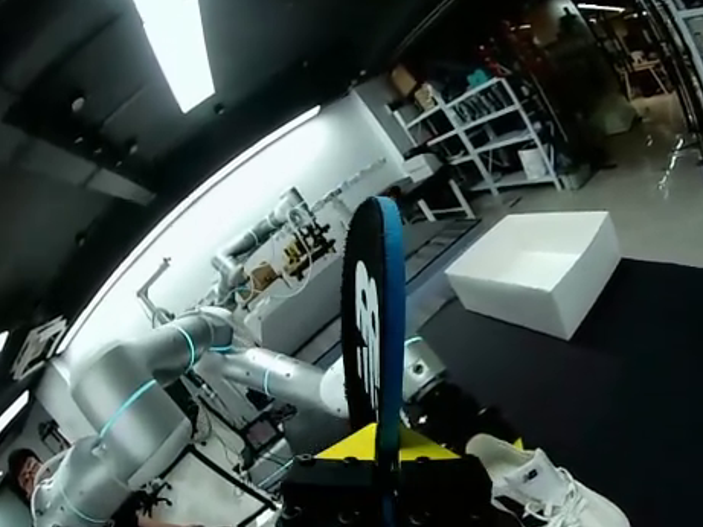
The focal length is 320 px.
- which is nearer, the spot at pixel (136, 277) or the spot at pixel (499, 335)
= spot at pixel (499, 335)
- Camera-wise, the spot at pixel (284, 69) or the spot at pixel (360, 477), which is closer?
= spot at pixel (360, 477)
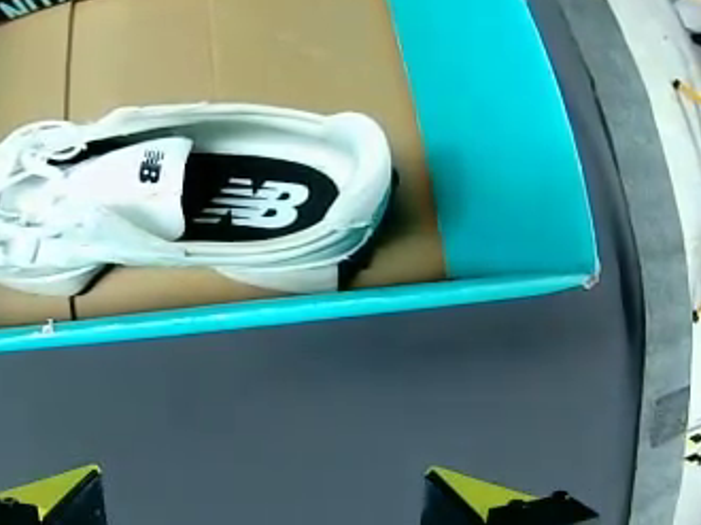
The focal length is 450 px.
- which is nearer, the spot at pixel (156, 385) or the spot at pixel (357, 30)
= spot at pixel (156, 385)
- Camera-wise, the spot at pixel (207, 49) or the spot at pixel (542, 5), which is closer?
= spot at pixel (207, 49)
